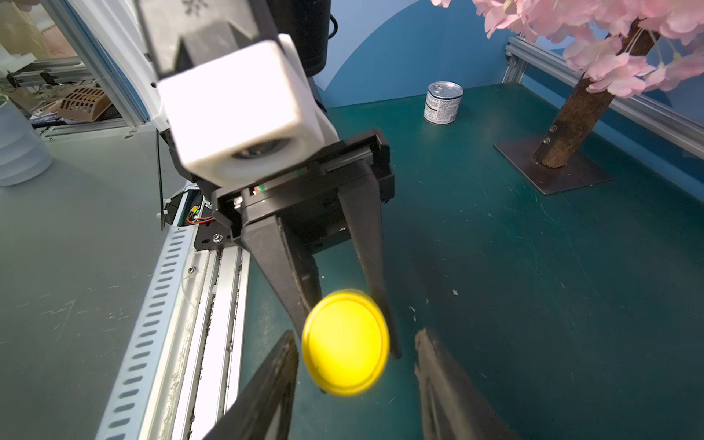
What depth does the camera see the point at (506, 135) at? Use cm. I'd say 55 cm.
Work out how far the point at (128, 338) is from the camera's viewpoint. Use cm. Estimated at 29 cm.
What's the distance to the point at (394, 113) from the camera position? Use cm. Somewhere near 62 cm.
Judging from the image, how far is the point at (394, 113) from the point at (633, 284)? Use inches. The distance is about 20 in.
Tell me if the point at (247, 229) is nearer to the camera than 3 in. No
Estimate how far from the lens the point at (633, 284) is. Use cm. About 32 cm from the camera.
